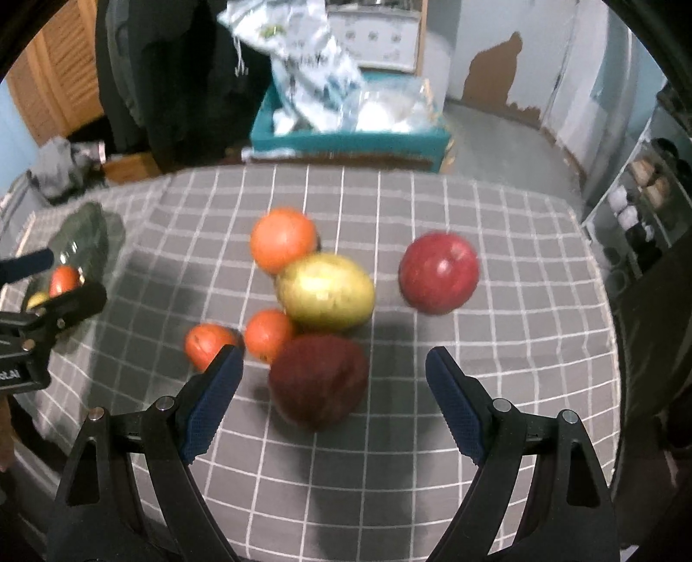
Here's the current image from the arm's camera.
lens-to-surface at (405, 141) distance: 15.7 inches
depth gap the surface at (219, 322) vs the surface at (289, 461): 2.5 inches
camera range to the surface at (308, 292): 7.6 inches
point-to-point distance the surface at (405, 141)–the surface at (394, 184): 7.0 inches
